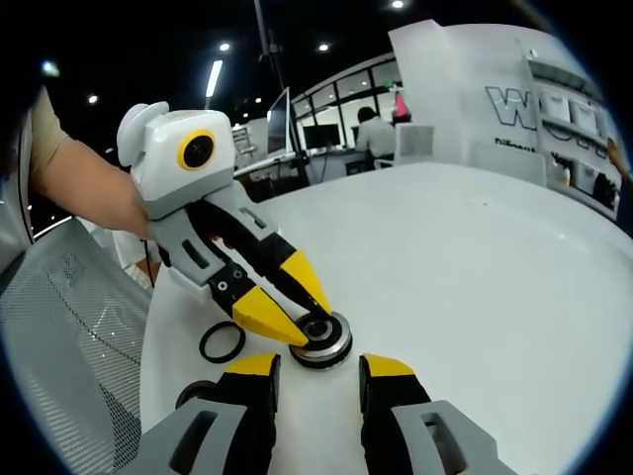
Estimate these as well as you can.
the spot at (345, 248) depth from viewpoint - 10.1 inches
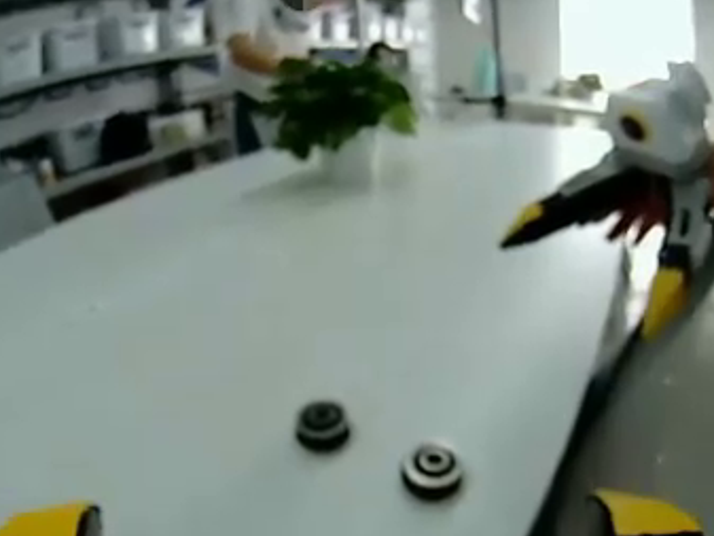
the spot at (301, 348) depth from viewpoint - 17.6 inches
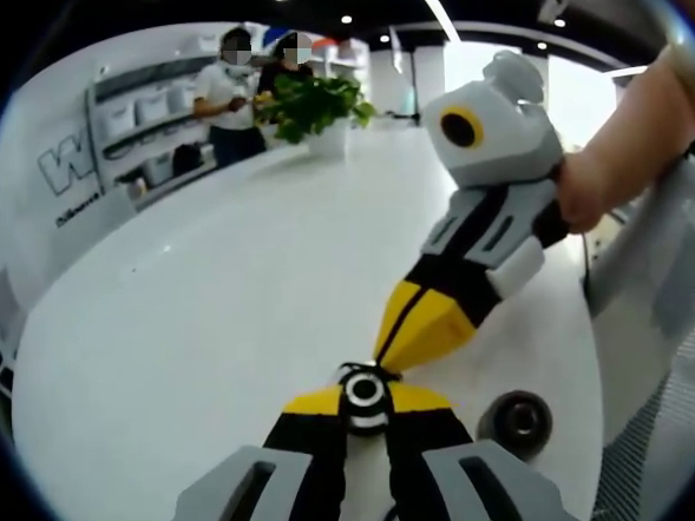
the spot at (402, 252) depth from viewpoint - 10.1 inches
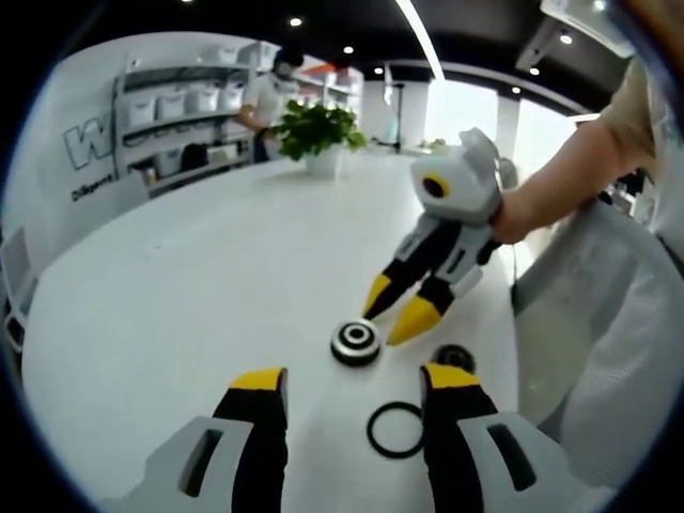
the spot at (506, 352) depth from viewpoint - 7.3 inches
